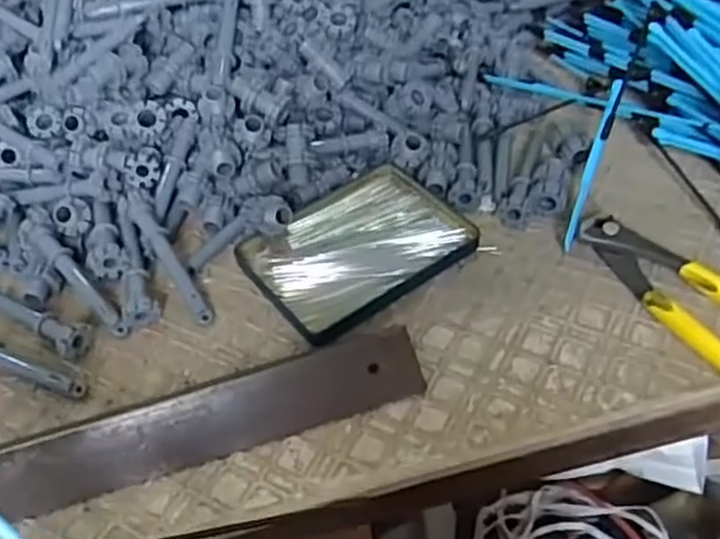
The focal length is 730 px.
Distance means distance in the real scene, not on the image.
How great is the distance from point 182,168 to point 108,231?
6.5 centimetres

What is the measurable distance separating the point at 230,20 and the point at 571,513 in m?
0.878

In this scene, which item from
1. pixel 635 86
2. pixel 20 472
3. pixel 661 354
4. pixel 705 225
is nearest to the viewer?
pixel 20 472

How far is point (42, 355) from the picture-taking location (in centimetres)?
42.3

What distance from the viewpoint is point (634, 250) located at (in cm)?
43.4

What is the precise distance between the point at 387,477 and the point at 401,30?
0.355 m

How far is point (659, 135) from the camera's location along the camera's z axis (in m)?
0.495

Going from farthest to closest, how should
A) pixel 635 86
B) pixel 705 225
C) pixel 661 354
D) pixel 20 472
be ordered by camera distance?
pixel 635 86 > pixel 705 225 > pixel 661 354 > pixel 20 472

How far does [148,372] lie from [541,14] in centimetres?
44.1

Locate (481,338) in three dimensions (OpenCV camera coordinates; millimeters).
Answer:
(68, 39, 406)

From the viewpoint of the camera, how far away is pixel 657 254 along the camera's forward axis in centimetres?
42.8

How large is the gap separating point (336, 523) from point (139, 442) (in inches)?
28.55

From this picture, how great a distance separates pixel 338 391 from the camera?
37.7 centimetres

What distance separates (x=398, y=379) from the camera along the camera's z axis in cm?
38.0

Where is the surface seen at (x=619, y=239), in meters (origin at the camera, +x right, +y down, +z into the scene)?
(0.156, -0.018, 0.439)

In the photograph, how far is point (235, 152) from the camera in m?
0.473

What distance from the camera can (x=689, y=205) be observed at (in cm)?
46.0

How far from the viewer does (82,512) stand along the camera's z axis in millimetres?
352

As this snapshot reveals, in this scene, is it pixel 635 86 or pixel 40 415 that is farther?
pixel 635 86

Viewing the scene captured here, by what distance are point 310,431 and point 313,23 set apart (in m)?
0.301

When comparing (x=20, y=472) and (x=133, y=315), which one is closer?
(x=20, y=472)

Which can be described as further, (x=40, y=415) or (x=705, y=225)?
(x=705, y=225)

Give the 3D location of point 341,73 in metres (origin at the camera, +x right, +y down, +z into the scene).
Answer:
(-0.013, -0.134, 0.501)
